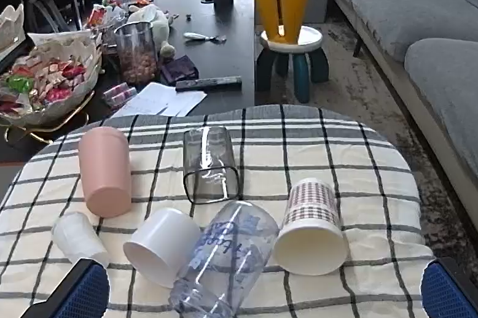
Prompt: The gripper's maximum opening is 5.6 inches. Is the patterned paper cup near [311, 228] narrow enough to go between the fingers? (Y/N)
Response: Y

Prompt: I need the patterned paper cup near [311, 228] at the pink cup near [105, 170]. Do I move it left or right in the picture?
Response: left

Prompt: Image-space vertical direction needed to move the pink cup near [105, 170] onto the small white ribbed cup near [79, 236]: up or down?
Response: down

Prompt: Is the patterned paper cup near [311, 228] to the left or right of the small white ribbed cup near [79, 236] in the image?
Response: right

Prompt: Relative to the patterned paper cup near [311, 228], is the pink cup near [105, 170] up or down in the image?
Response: up

